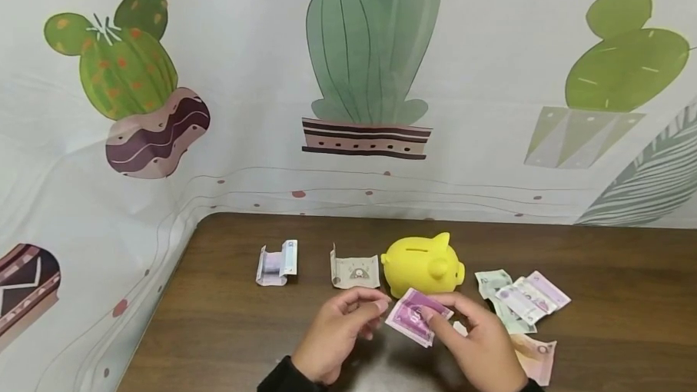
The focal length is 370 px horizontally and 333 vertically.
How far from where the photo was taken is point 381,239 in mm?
681

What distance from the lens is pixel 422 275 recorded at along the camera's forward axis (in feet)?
1.761

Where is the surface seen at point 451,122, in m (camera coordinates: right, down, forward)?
(0.143, -0.114, 0.516)

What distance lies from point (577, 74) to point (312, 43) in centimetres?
32.0

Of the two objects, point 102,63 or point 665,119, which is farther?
point 665,119

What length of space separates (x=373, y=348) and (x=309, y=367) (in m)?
0.174

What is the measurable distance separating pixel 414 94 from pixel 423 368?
0.413 m

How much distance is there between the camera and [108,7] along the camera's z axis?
33.8 cm

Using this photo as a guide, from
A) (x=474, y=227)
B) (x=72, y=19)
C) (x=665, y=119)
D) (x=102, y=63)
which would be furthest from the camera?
(x=474, y=227)

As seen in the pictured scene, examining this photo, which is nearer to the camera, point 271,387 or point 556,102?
point 271,387

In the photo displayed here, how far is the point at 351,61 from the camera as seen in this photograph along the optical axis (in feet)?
1.463

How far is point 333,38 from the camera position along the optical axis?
0.425 m

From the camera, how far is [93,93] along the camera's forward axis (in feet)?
1.298

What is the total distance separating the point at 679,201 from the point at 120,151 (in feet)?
2.789

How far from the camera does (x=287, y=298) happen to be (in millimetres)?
602

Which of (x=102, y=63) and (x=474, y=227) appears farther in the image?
(x=474, y=227)

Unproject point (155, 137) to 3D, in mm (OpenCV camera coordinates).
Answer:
(-258, -87, 477)

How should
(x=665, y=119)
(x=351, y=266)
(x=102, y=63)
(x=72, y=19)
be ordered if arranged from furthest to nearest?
(x=351, y=266) > (x=665, y=119) > (x=102, y=63) > (x=72, y=19)

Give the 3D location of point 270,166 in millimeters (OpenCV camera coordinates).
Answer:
(-131, -55, 610)

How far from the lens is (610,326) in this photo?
55.8cm

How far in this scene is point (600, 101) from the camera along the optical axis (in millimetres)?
470

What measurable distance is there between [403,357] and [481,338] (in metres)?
0.167

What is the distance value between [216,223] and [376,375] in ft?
1.419
